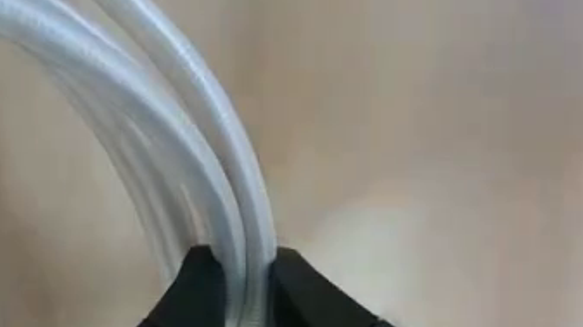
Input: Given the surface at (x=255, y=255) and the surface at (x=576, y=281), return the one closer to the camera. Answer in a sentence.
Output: Measured from the camera, the closer of the surface at (x=255, y=255) and the surface at (x=576, y=281) is the surface at (x=255, y=255).
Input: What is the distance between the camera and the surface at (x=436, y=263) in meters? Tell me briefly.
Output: The surface at (x=436, y=263) sits 0.160 metres from the camera.
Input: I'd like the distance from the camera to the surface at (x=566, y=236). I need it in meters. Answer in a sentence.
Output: The surface at (x=566, y=236) lies at roughly 0.157 metres from the camera.
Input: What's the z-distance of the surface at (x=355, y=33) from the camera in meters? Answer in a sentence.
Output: The distance between the lens and the surface at (x=355, y=33) is 0.144 metres.
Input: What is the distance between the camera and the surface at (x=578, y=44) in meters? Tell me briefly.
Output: The surface at (x=578, y=44) sits 0.144 metres from the camera.
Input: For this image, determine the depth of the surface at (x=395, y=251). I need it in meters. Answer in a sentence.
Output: The z-distance from the camera to the surface at (x=395, y=251) is 0.159 metres.
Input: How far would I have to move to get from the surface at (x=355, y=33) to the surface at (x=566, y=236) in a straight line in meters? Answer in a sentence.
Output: The distance of the surface at (x=355, y=33) from the surface at (x=566, y=236) is about 0.076 metres.
